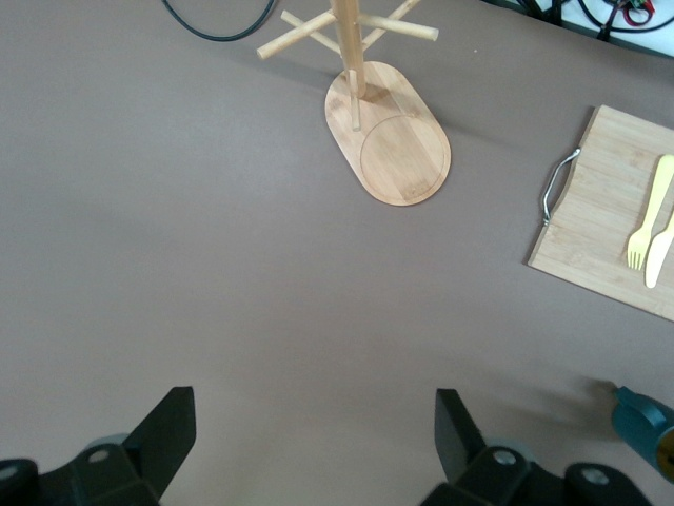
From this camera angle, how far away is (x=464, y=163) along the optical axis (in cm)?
58.9

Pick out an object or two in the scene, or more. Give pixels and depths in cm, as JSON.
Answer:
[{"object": "cup", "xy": [642, 423], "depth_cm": 53.9}]

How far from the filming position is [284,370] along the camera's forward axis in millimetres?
635

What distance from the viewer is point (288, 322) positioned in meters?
0.629

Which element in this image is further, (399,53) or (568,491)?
(399,53)

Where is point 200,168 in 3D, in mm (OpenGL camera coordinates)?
(-213, 136, -621)

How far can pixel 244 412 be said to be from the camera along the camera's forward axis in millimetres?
646

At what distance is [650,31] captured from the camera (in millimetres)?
561

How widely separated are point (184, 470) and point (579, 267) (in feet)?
2.251

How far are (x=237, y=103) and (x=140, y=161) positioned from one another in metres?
0.176

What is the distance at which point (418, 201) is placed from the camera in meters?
0.589

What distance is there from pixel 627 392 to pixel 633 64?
1.499 feet

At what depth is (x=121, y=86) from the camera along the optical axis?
621 mm

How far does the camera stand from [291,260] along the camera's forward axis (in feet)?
2.039

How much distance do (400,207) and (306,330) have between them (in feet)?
0.768

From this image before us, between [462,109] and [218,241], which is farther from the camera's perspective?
[218,241]

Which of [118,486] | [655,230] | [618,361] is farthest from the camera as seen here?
[618,361]

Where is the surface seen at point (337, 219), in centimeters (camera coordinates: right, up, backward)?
(-0.4, 5.6, -61.1)
